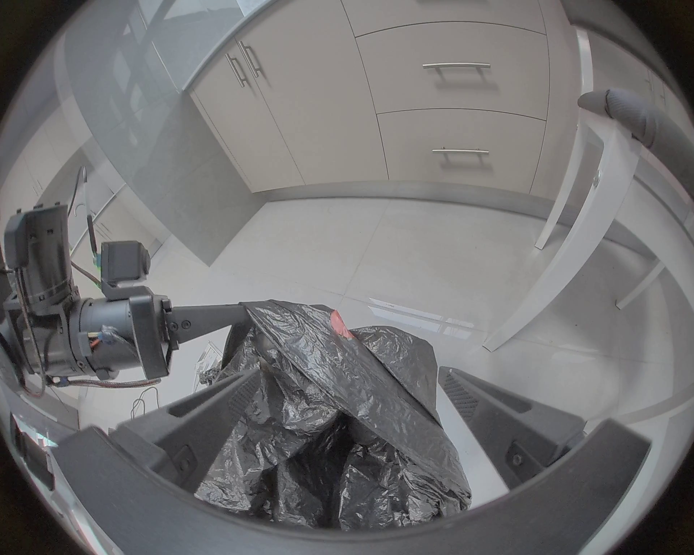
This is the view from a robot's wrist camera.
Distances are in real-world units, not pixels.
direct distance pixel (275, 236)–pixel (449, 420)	852 mm
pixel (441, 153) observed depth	437 mm
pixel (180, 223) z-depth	653 mm
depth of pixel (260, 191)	902 mm
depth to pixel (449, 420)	274 mm
